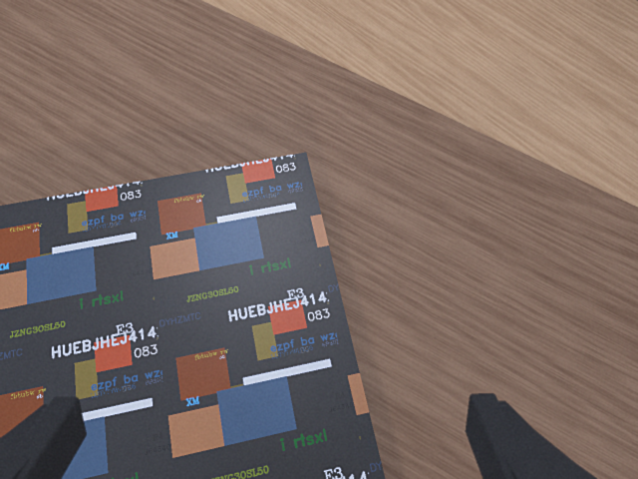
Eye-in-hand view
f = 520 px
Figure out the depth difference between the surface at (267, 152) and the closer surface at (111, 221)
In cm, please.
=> 4.3 cm farther.
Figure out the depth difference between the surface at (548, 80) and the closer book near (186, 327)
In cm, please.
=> 8.4 cm farther.
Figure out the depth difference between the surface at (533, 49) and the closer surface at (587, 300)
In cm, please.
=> 5.8 cm farther.
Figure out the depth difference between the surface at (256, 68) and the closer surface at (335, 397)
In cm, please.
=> 8.9 cm farther.
